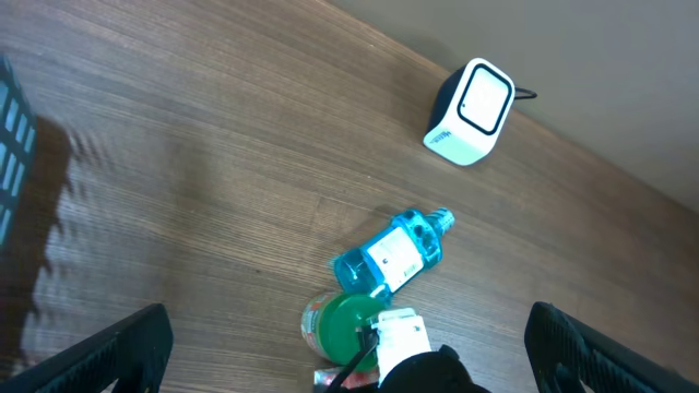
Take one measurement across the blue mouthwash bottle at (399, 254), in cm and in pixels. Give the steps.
Actual size ≈ 6.7 cm
Endpoints: (382, 230), (414, 276)
Apparent size = sqrt((414 - 382)^2 + (276 - 230)^2) = 56 px
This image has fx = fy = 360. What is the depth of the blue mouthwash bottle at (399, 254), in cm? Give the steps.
Depth = focal length * actual size / apparent size = 360 * 6.7 / 56 = 43.1 cm
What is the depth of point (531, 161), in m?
0.614
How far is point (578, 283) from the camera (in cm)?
59.4
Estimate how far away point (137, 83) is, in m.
0.372
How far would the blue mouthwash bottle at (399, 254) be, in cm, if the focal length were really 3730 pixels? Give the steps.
Depth = focal length * actual size / apparent size = 3730 * 6.7 / 56 = 446.3 cm
